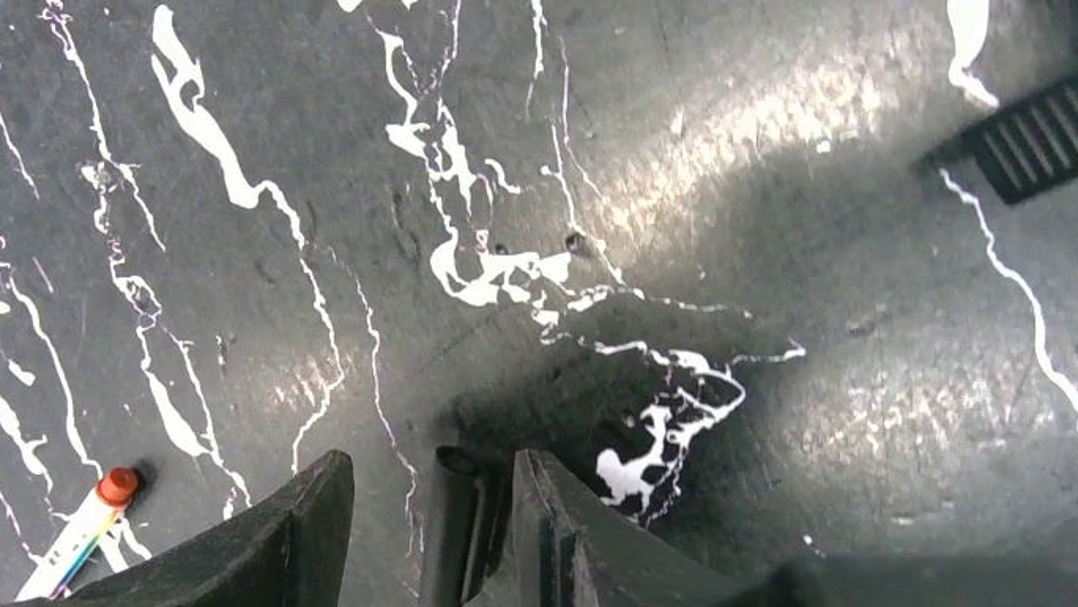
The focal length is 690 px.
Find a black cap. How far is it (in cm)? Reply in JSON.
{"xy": [459, 528], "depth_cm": 15.5}
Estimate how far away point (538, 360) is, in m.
0.15
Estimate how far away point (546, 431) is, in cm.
15.0
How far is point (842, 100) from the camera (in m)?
0.12
